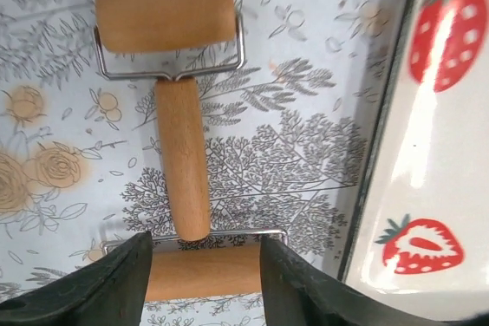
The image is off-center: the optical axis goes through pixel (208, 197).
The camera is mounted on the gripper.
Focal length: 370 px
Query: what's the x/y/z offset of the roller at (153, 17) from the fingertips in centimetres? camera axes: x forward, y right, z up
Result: 0.7, -2.1, 9.4
